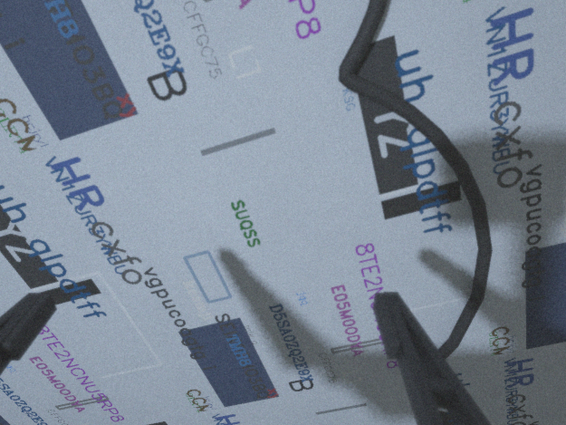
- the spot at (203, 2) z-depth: 13.9 centimeters.
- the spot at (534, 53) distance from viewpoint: 14.4 centimeters.
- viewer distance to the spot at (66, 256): 19.6 centimeters.
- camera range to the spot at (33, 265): 19.9 centimeters.
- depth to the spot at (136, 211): 18.2 centimeters.
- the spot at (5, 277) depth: 20.3 centimeters.
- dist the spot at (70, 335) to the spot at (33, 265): 5.3 centimeters.
